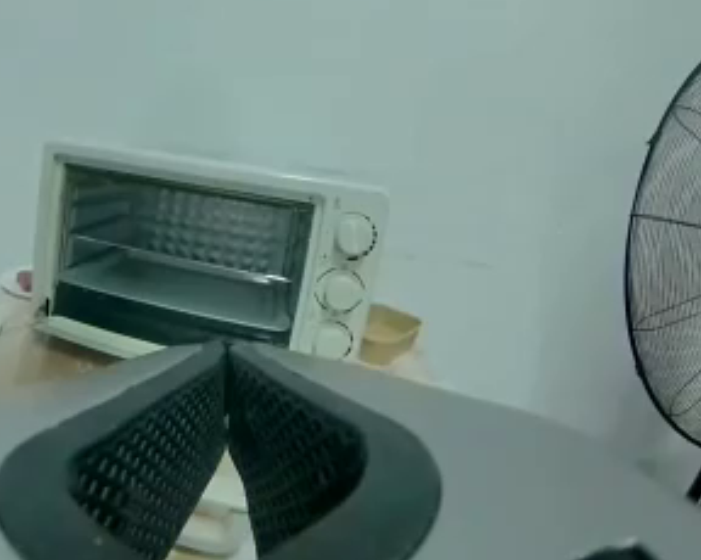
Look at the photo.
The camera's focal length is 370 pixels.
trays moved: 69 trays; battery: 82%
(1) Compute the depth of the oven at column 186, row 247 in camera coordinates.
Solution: 61.0 centimetres
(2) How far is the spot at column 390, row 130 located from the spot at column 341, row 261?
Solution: 43.3 centimetres
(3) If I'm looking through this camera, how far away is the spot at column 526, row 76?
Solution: 75.0 centimetres
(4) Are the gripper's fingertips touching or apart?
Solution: The fingertips appear to be touching or nearly so.
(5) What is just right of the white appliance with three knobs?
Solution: A tan container
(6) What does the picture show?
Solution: A gripper's dark, textured fingers point towards a white toaster oven against a pale wall, with part of a black fan at the right.
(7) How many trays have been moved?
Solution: 69 trays
